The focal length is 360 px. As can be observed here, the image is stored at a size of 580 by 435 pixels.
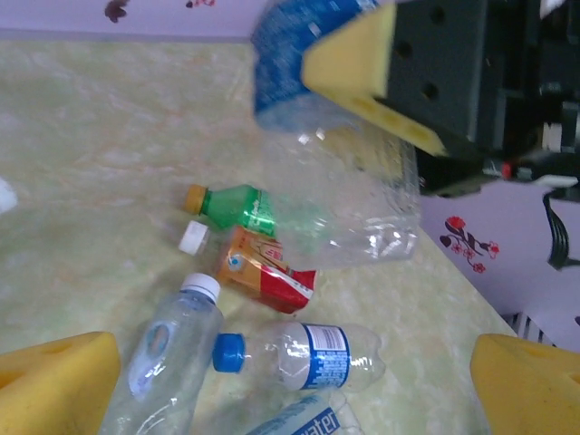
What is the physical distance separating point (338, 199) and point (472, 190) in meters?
0.076

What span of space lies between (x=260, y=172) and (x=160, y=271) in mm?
204

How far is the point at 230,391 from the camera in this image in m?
0.301

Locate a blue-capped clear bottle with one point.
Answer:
[304, 355]

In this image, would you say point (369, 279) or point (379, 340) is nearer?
point (379, 340)

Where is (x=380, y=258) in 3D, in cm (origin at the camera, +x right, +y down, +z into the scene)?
(3.9, 1.8, 15.2)

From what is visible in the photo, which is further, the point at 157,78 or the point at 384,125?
the point at 157,78

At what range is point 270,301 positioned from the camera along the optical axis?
344 mm

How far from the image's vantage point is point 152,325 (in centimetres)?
26.6

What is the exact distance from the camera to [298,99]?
153mm

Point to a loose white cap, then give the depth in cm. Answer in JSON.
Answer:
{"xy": [192, 237], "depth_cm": 32.1}

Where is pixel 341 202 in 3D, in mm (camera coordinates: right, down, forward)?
(22, -6, 151)

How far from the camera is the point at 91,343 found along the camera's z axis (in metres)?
0.080

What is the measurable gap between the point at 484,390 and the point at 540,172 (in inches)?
4.29

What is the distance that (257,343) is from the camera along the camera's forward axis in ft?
1.017

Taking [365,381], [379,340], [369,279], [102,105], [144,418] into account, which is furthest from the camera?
[369,279]

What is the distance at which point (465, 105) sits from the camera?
0.122 m

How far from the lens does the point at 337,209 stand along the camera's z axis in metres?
0.151

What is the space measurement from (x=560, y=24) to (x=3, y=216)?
37.4 cm
